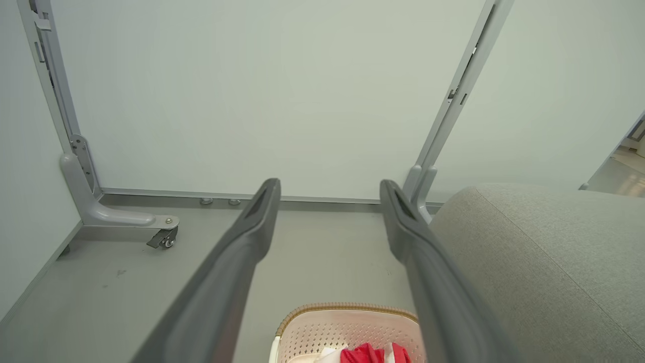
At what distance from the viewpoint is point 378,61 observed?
62.8 centimetres

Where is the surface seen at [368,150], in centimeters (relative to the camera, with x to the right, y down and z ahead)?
(14.1, -7.0, 76.8)

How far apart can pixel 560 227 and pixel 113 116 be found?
98.5 cm

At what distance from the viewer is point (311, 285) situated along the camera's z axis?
2.081ft

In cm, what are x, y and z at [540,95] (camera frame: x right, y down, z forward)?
(71.1, -25.8, 78.4)

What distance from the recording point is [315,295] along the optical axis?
2.009ft

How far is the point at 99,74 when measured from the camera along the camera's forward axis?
511mm

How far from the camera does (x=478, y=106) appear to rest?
762 mm

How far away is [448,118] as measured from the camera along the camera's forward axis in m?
0.77

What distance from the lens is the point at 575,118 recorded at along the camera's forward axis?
87.3cm

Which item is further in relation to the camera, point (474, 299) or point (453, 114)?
point (453, 114)

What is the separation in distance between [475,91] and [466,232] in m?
0.44

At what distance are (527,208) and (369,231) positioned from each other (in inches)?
17.95

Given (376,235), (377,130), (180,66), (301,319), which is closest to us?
(301,319)

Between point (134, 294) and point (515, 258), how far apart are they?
30.69 inches

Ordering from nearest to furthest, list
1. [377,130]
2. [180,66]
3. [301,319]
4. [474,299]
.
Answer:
[474,299] < [301,319] < [180,66] < [377,130]

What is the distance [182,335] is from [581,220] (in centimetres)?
70.7

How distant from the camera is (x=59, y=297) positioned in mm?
478

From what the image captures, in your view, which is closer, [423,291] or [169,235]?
[423,291]

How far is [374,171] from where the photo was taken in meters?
0.81

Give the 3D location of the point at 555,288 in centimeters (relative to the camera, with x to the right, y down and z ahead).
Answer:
(37.7, 18.6, 38.3)

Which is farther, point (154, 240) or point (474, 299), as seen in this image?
point (154, 240)

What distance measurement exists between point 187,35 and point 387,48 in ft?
1.51
